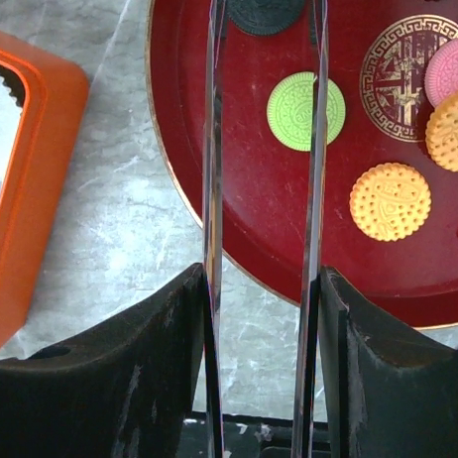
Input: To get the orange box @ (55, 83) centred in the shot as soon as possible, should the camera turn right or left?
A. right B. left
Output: B
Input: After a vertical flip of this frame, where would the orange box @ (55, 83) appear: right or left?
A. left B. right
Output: A
